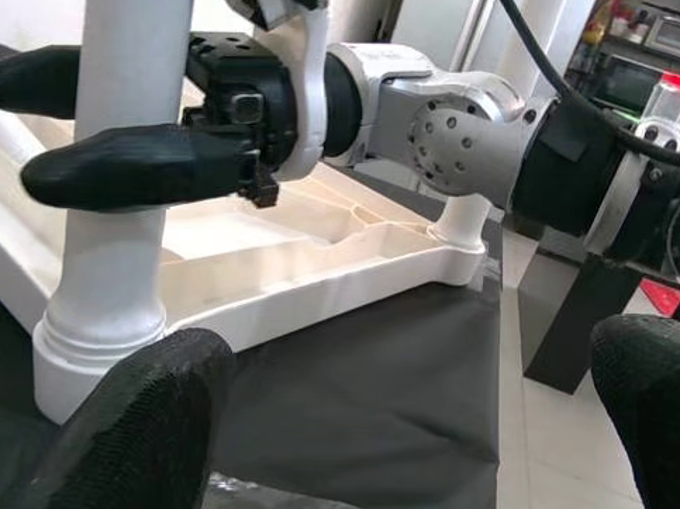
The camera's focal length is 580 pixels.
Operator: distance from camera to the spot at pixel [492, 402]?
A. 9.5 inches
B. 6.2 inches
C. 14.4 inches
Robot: C
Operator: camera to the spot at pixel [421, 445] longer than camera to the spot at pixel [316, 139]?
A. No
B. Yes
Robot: B
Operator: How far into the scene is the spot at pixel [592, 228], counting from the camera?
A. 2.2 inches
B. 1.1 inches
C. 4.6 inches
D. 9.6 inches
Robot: D
